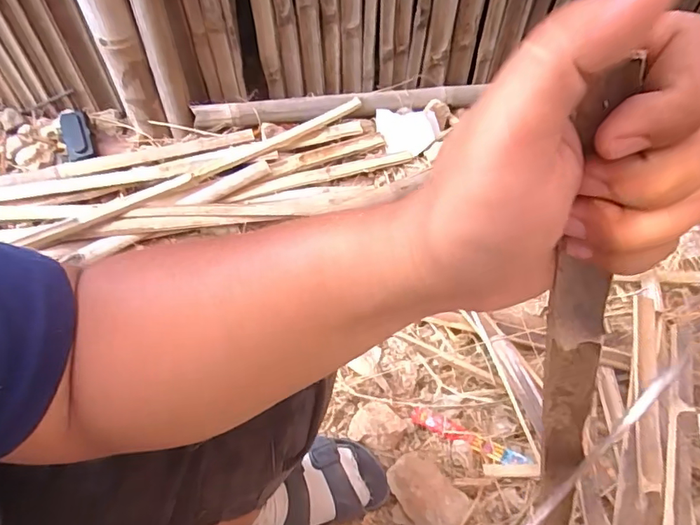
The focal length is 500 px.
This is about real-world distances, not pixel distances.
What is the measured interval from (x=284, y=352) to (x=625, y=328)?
75.9cm

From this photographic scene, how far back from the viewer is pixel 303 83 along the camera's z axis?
1.08 metres

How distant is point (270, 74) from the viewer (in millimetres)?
1021

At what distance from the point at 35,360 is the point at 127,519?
0.14 m

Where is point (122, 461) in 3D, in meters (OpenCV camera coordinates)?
(-0.142, 0.124, 0.310)

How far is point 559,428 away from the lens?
305 millimetres

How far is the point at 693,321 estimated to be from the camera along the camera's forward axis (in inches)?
32.06

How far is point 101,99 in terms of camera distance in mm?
1048

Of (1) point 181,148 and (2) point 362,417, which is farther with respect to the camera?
(1) point 181,148

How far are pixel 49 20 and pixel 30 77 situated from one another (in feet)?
0.49

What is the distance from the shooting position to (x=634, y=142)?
5.74 inches

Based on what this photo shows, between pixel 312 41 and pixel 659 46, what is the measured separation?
937mm

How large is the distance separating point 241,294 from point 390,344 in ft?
2.01

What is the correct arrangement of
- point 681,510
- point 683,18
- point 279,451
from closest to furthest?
1. point 683,18
2. point 279,451
3. point 681,510

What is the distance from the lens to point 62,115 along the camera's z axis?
1007 mm

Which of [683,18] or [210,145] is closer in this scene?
[683,18]

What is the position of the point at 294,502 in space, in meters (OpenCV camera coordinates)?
(-0.073, 0.317, 0.657)

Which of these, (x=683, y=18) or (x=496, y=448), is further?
(x=496, y=448)

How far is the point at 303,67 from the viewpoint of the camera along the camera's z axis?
1037 mm

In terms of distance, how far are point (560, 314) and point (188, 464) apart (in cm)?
24.8

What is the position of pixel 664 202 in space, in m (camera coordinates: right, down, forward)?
(0.099, -0.019, 0.157)

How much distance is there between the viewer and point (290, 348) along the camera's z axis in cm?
22.6

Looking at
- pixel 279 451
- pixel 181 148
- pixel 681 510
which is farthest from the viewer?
pixel 181 148
